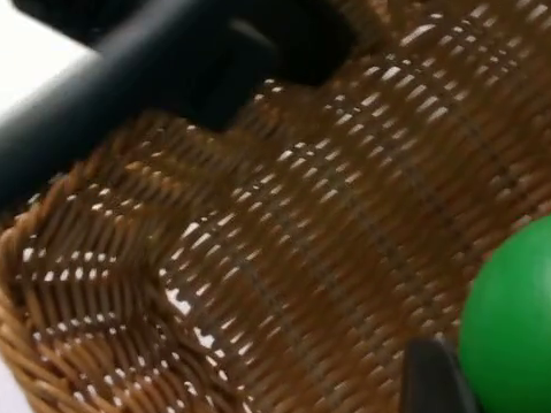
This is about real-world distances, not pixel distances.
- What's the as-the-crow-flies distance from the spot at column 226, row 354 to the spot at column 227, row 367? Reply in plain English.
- The spot at column 227, row 367 lies at a distance from the spot at column 226, row 354 of about 0.5 cm.
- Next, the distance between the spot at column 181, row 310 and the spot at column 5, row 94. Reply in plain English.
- From the spot at column 181, row 310 to the spot at column 5, row 94 it is 21.1 cm.
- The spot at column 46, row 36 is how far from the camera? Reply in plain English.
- The depth at the spot at column 46, row 36 is 41.3 cm.
